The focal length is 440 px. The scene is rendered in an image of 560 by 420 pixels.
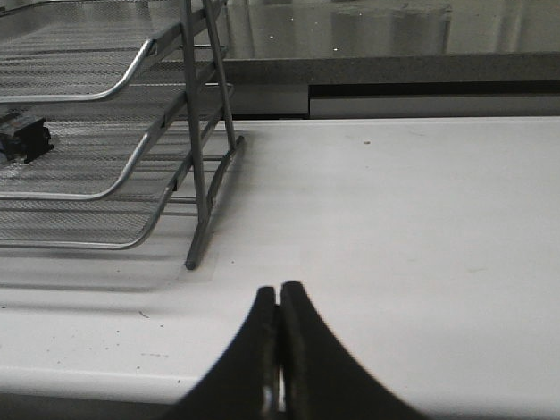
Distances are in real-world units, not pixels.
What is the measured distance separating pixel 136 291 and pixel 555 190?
17.35 inches

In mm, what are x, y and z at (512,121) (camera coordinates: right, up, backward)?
(335, 127, -641)

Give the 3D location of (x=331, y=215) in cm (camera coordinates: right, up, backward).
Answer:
(5.4, -0.6, -45.7)

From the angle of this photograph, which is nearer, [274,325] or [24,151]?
[274,325]

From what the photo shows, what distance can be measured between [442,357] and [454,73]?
0.451 m

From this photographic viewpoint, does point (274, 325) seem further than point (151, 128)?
No

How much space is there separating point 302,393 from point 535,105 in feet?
2.325

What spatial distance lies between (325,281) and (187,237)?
14.8 cm

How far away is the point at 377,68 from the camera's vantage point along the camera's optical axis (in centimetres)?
62.7

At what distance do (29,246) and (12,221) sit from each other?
0.431ft

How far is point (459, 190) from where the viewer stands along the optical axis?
1.599 feet

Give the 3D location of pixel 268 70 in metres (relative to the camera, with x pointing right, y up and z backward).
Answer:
(-0.017, 0.206, -0.645)

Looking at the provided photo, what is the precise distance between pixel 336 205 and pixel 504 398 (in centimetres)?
24.2

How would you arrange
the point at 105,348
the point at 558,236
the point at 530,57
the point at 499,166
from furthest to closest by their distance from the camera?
the point at 530,57, the point at 499,166, the point at 558,236, the point at 105,348

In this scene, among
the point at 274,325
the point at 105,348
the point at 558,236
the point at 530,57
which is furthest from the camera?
the point at 530,57

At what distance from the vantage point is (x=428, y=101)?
655 mm

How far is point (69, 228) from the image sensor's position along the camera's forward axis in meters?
0.441

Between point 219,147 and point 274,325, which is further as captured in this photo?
point 219,147

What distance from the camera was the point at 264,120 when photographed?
2.289ft

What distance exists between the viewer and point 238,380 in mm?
72

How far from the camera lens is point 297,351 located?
0.081 meters

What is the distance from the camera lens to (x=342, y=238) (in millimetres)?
423

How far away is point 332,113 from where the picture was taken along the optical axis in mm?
681
